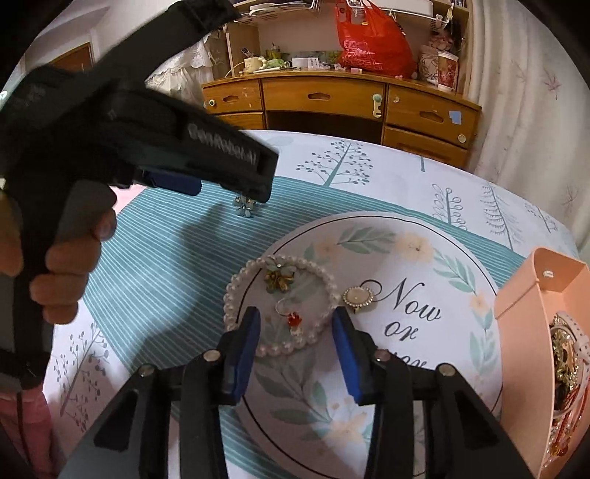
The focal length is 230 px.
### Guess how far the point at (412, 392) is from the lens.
I'd say 5.6 centimetres.

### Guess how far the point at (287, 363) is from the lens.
I'd say 11.4 centimetres.

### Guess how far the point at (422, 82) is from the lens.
I'd say 60.5 centimetres.

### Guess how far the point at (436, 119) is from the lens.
I'd say 55.8 centimetres.

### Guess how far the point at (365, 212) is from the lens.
I'd say 18.8 centimetres.

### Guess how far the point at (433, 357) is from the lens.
I'd say 10.5 centimetres.

